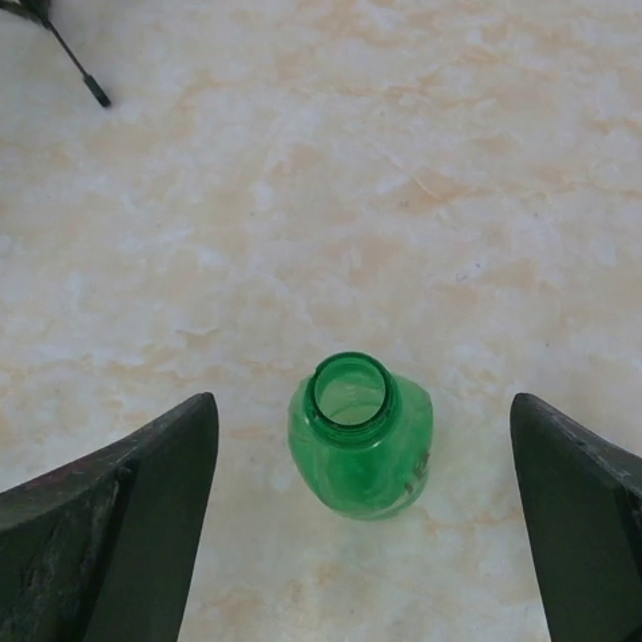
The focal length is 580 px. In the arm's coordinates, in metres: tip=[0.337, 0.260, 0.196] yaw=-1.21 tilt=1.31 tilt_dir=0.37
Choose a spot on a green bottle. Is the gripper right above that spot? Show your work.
Green bottle: at (357, 407)
Spot straight below the gripper: (371, 441)
Offset right in the image ~ -0.005 m
Offset up in the image ~ 0.010 m
Image right, in the arm's axes = (cos(yaw), sin(yaw)) = (cos(-1.21), sin(-1.21)) = (0.353, -0.936)
Image up, in the arm's axes = (-sin(yaw), cos(yaw)) = (0.936, 0.353)
Move = offset right * image right + offset up * image up = -0.005 * (0.353, -0.936) + 0.010 * (0.936, 0.353) = (0.008, 0.008) m
New position = tip + move = (0.337, 0.260) + (0.008, 0.008) = (0.345, 0.268) m
Distance to move = sqrt(0.008**2 + 0.008**2) = 0.011 m
Lined up (within 0.02 m)? 0.011 < 0.02, so yes
